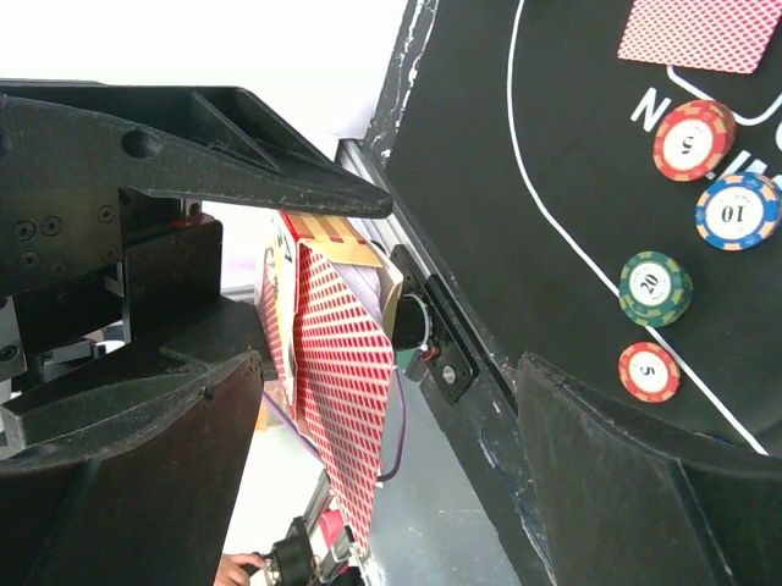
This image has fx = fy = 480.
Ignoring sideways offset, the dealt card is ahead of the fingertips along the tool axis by 19.9 centimeters.
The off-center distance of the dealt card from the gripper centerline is 18.2 centimeters to the right.
